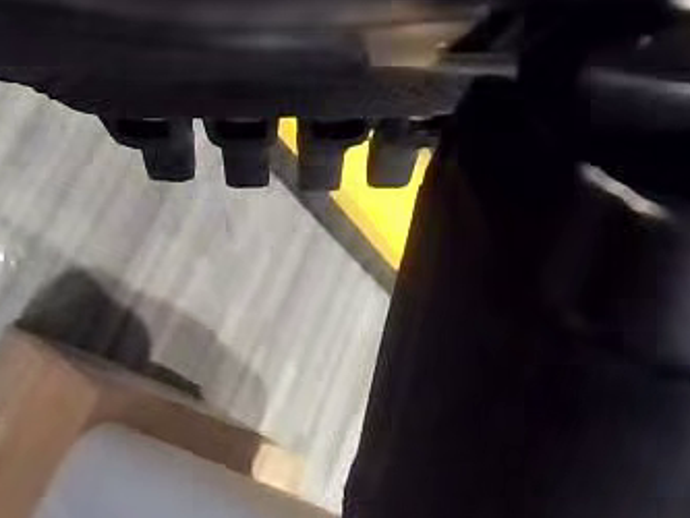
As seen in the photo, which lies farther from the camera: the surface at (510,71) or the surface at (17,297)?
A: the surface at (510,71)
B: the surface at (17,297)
B: the surface at (17,297)
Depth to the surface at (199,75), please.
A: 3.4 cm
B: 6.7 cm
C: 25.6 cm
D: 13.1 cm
B: 6.7 cm
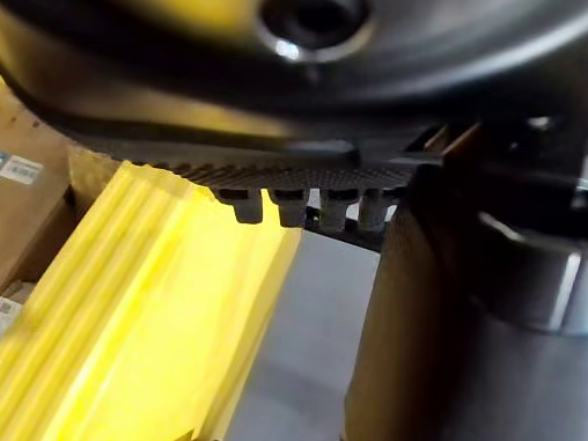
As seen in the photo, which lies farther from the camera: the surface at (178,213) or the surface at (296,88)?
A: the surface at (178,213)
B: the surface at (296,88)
A: the surface at (178,213)
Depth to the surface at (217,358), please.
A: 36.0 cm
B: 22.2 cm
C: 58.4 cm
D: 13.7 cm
A: 36.0 cm
